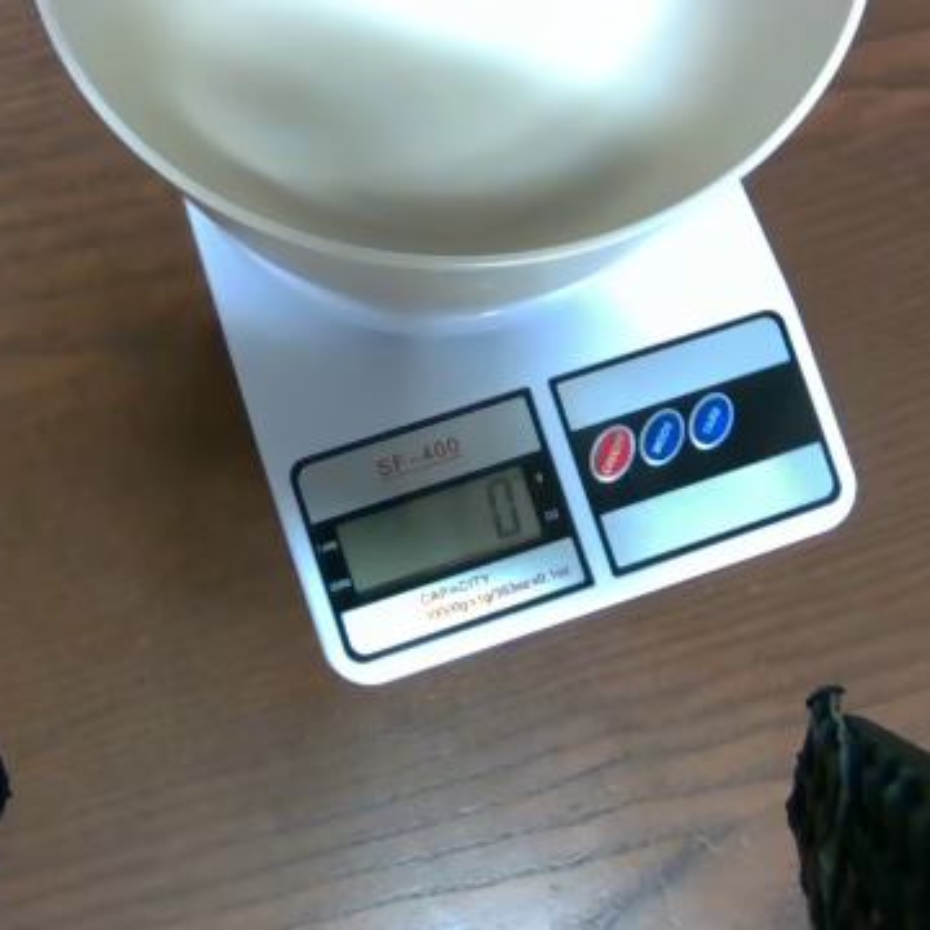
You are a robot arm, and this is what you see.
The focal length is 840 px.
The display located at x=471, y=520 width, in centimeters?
2.0 centimeters
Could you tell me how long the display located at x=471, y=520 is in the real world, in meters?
0.051 meters
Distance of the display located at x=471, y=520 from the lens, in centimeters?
22.2 centimeters
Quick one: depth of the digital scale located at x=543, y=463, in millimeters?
224 millimeters
